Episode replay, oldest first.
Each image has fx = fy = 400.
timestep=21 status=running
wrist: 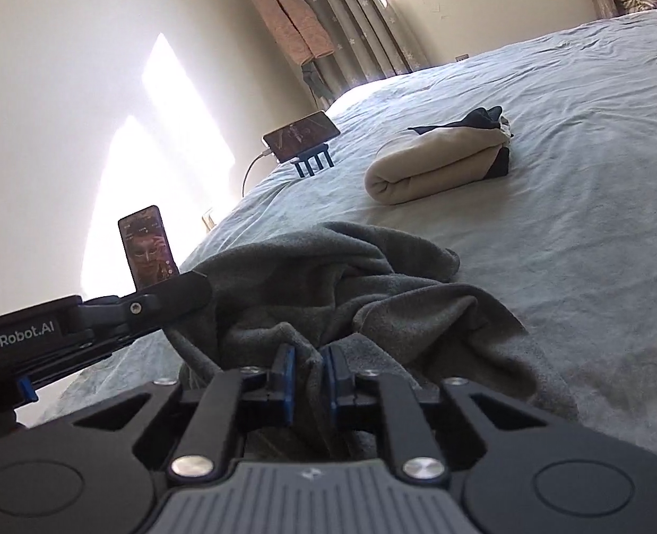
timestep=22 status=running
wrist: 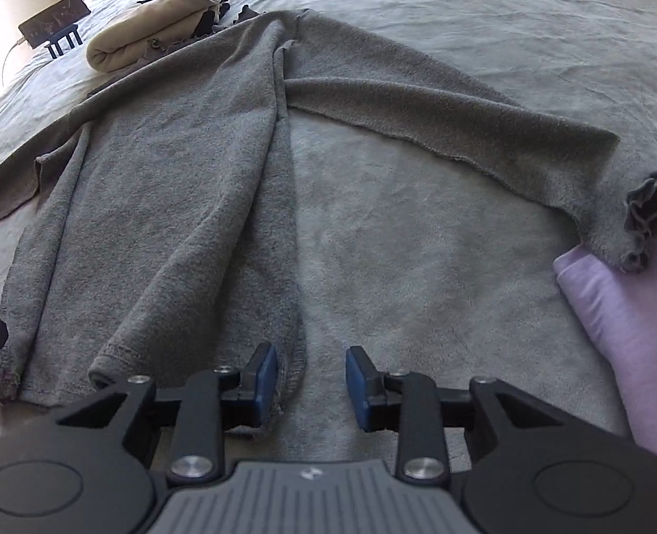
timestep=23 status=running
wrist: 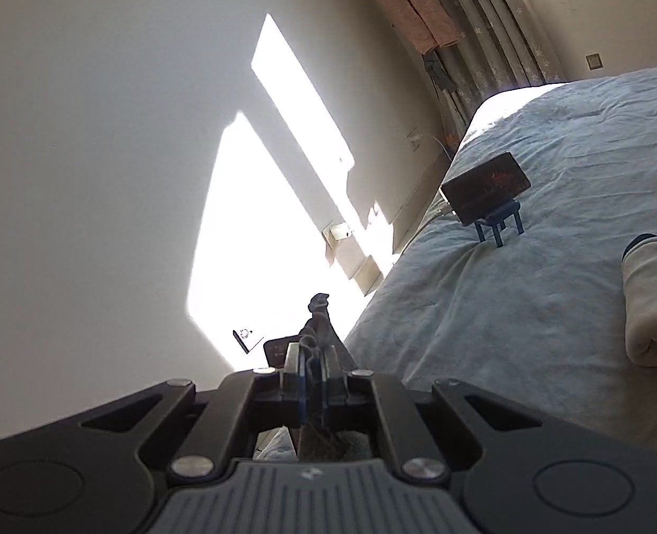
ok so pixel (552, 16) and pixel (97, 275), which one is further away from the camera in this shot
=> pixel (552, 16)
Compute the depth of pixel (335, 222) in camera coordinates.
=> 149.5cm
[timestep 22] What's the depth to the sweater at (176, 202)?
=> 24.6cm
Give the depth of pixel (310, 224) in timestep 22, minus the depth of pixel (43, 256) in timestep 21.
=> -74.0cm
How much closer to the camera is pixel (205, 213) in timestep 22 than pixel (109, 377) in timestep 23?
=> 61.6cm
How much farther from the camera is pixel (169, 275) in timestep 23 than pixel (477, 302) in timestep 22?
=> 82.3cm
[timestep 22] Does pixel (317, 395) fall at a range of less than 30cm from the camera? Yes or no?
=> yes
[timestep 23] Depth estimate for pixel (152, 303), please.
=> 95.3cm
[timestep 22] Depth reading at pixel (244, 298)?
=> 19.3cm
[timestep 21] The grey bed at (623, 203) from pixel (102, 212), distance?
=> 134.5cm
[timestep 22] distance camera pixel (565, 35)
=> 29.7cm
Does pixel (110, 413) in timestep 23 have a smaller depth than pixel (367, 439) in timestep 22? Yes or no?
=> yes
